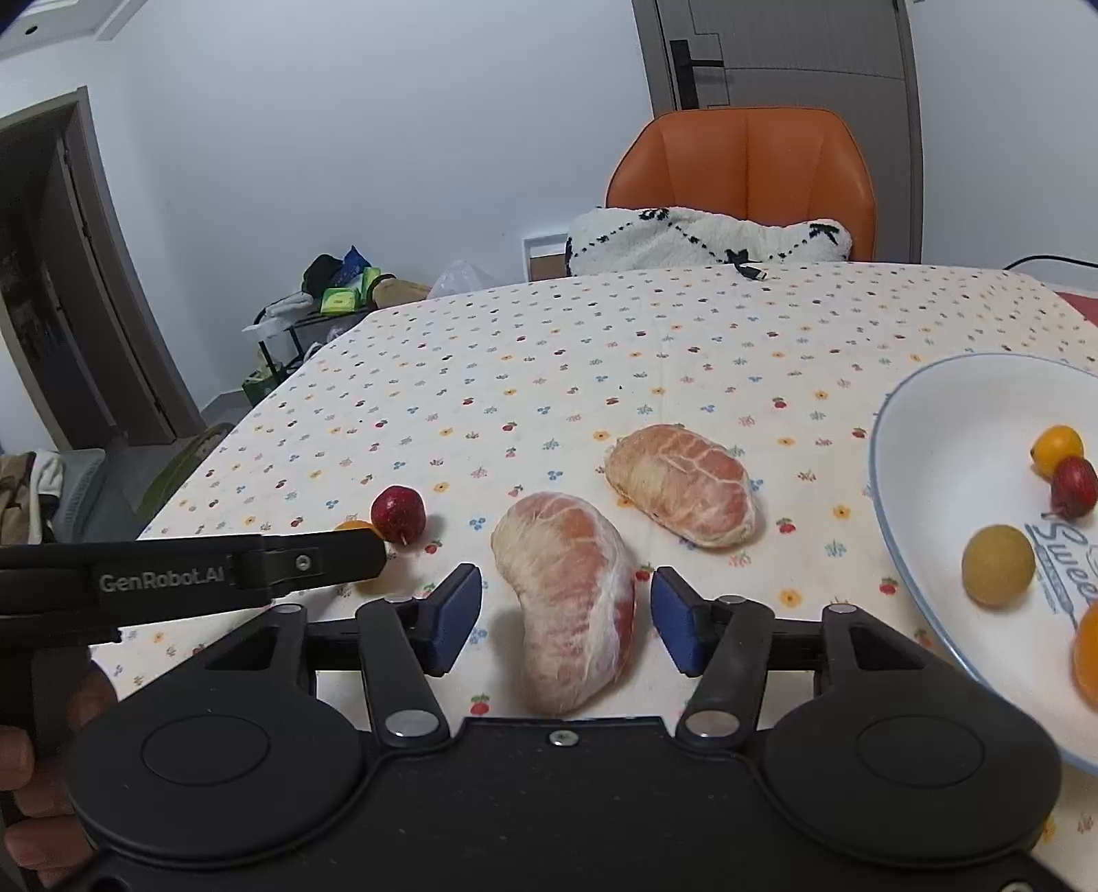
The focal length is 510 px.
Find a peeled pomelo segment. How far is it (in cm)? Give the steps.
Pixel: (565, 605)
Endpoints: (521, 610), (635, 582)
Apparent size = sqrt((635 - 521)^2 + (610 - 582)^2) = 117 px
Actual size: about 3.5 cm
Distance from the camera = focal length * actual size / apparent size = 510 * 3.5 / 117 = 15.3 cm
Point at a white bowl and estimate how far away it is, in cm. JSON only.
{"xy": [927, 440], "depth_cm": 16.5}
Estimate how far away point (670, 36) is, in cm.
113.4
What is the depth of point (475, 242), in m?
1.675
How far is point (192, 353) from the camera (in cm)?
214.9
